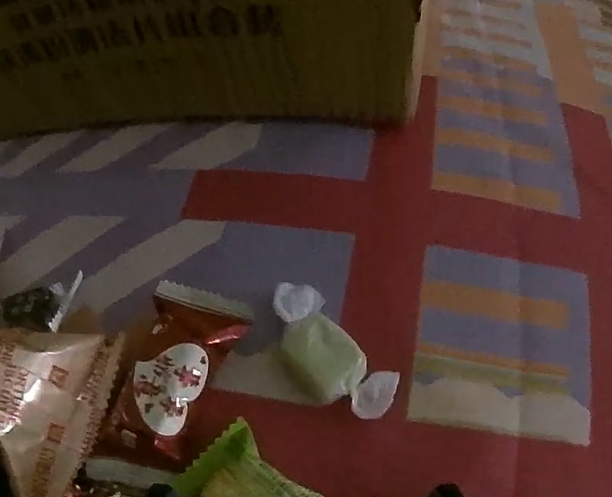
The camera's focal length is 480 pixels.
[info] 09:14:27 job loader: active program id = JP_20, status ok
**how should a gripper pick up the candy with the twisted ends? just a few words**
gently, around its middle

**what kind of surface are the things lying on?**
they're on a colorful patterned cloth with red, purple and orange areas.

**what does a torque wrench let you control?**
it lets you control how tightly a bolt or nut is turned.

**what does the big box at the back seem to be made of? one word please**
cardboard

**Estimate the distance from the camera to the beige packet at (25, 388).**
11.2cm

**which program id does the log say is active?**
the active program id is JP_20.

